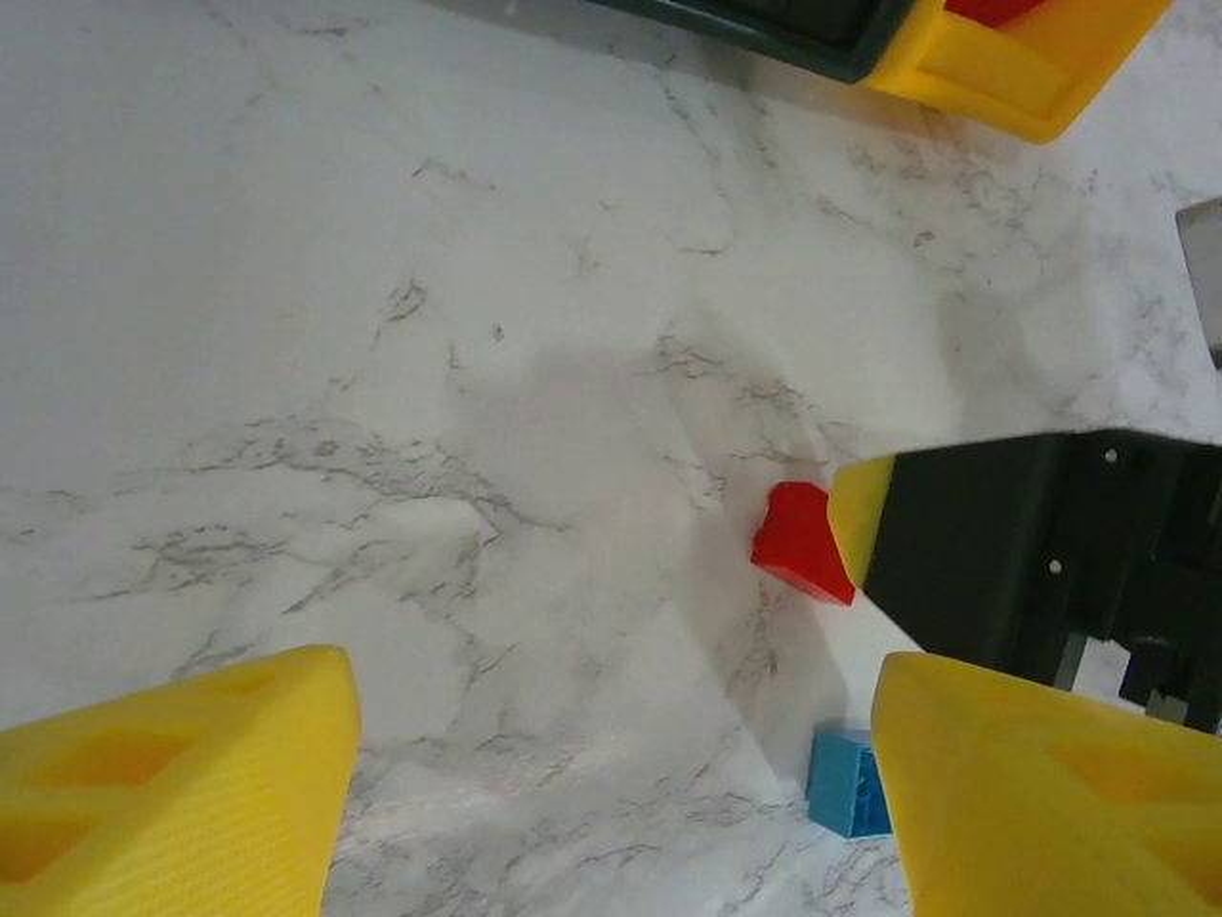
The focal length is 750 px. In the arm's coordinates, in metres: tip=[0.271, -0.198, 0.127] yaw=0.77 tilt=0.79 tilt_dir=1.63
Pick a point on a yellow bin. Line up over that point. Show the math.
Yellow bin: pixel (1024, 77)
Spot straight below the gripper: (371, 586)
Offset right in the image ≈ 0.229 m
Offset up in the image ≈ 0.187 m
Image right, in the arm's axes = (cos(yaw), sin(yaw)) = (cos(0.77), sin(0.77)) = (0.718, 0.696)
Image up, in the arm's axes = (-sin(yaw), cos(yaw)) = (-0.696, 0.718)
Move = offset right × image right + offset up × image up = 0.229 × (0.718, 0.696) + 0.187 × (-0.696, 0.718) = (0.034, 0.294) m
New position = tip + move = (0.271, -0.198) + (0.034, 0.294) = (0.305, 0.096) m
Length of the move = √(0.034² + 0.294²) = 0.296 m
Lined up to begin with (within 0.02 m)? 0.296 ≥ 0.02, so no
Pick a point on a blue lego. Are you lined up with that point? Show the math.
Blue lego: pixel (846, 797)
Spot straight below the gripper: (371, 586)
Offset right in the image ≈ 0.156 m
Offset up in the image ≈ -0.078 m
Image right, in the arm's axes = (cos(yaw), sin(yaw)) = (cos(0.77), sin(0.77)) = (0.718, 0.696)
Image up, in the arm's axes = (-sin(yaw), cos(yaw)) = (-0.696, 0.718)
Move = offset right × image right + offset up × image up = 0.156 × (0.718, 0.696) + (-0.078) × (-0.696, 0.718) = (0.166, 0.053) m
New position = tip + move = (0.271, -0.198) + (0.166, 0.053) = (0.437, -0.145) m
Length of the move = √(0.166² + 0.053²) = 0.174 m
Lined up (within 0.02 m)? 0.174 ≥ 0.02, so no
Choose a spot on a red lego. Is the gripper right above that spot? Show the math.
Red lego: pixel (795, 549)
Spot straight below the gripper: (371, 586)
Offset right in the image ≈ 0.136 m
Offset up in the image ≈ 0.008 m
Image right, in the arm's axes = (cos(yaw), sin(yaw)) = (cos(0.77), sin(0.77)) = (0.718, 0.696)
Image up, in the arm's axes = (-sin(yaw), cos(yaw)) = (-0.696, 0.718)
Move = offset right × image right + offset up × image up = 0.136 × (0.718, 0.696) + 0.008 × (-0.696, 0.718) = (0.092, 0.100) m
New position = tip + move = (0.271, -0.198) + (0.092, 0.100) = (0.363, -0.098) m
Length of the move = √(0.092² + 0.100²) = 0.136 m
Lined up (within 0.02 m)? 0.136 ≥ 0.02, so no
